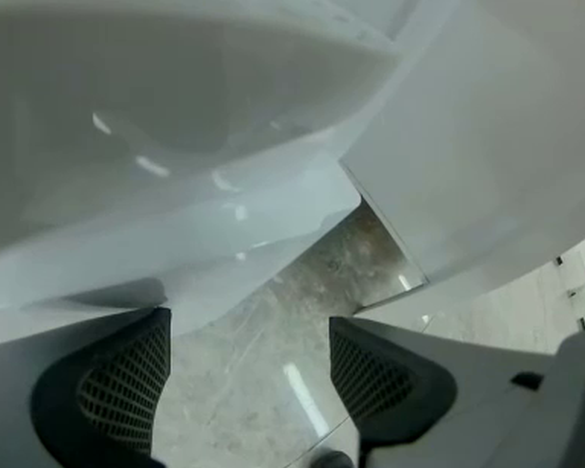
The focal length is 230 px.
From the camera's point of view, which is nearer: point (x=241, y=380) or point (x=378, y=334)?
Point (x=378, y=334)
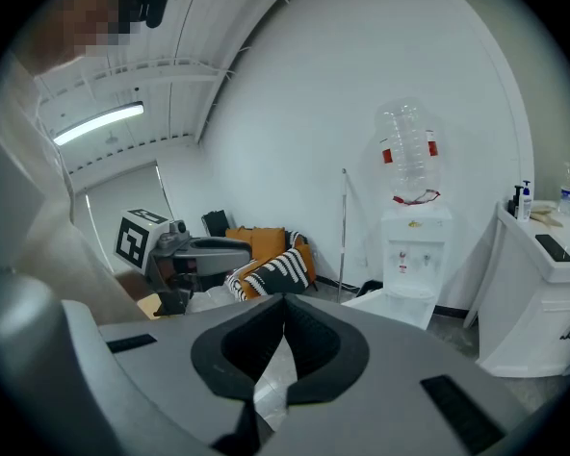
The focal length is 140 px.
From the camera's point of view, which is nearer: point (x=283, y=310) or point (x=278, y=134)?
Point (x=283, y=310)
